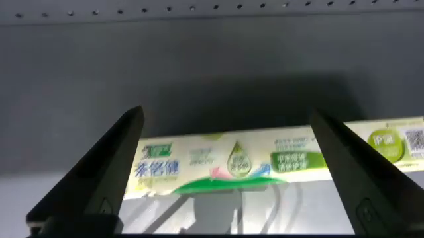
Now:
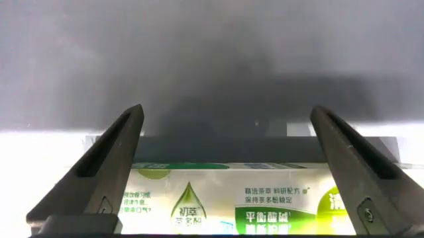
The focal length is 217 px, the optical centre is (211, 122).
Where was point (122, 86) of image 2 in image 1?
[161, 132]
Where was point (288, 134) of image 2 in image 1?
hidden
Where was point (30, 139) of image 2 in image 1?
hidden
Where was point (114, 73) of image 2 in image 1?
[155, 121]
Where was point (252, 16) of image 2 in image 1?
[258, 74]
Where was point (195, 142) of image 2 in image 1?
hidden
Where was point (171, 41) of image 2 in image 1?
[198, 95]
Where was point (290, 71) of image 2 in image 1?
[291, 115]
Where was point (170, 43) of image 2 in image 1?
[198, 96]
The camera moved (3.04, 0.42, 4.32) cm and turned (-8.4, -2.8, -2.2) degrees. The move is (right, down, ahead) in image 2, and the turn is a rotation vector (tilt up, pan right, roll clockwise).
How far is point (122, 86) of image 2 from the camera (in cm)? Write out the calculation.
Same point in image 1: (161, 132)
Lens distortion: small
With the camera's turn undone = (161, 132) rotated by (8.4, 2.8, 2.2) degrees = (172, 98)
Shift in x = 172 - 122 = 50 px
Pixels from centre = 172 - 211 = -39 px
Depth = (focal length × move right - pixels from centre × move ahead) / shift = (217 × 3.04 - (-39) × 4.32) / 50 = (659.68 - (-168.48)) / 50 = 828.16 / 50 = 16.6 cm
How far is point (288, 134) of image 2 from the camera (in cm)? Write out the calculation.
Same point in image 1: hidden, so can't triangulate
Depth ≈ 15.6 cm
